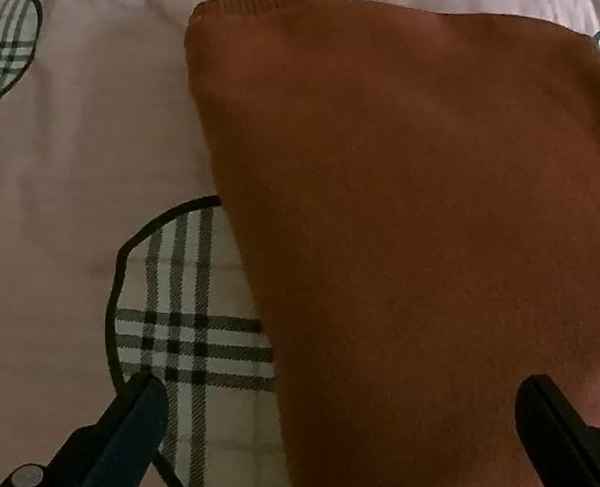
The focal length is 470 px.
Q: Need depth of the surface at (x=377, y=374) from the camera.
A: 15.3cm
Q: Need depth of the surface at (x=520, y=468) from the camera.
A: 13.6cm
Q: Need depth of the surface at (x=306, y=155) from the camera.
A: 19.8cm
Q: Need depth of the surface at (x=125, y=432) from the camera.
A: 8.4cm
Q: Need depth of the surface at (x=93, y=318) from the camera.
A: 20.9cm
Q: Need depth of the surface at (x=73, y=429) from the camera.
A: 18.4cm
